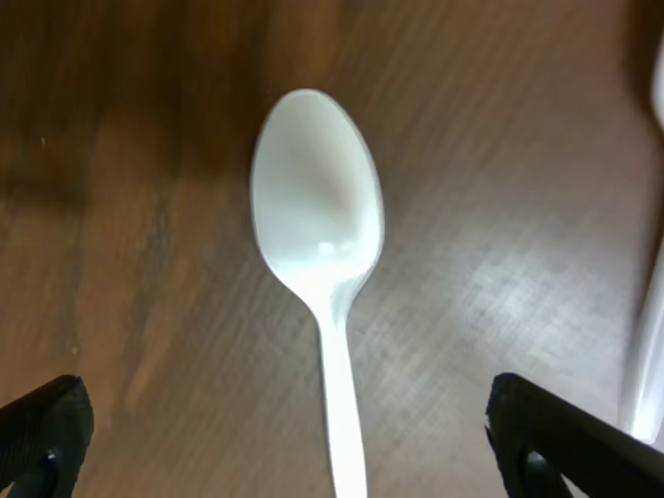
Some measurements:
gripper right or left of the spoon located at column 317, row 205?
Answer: left
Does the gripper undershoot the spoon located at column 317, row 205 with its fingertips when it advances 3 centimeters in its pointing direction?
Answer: Yes
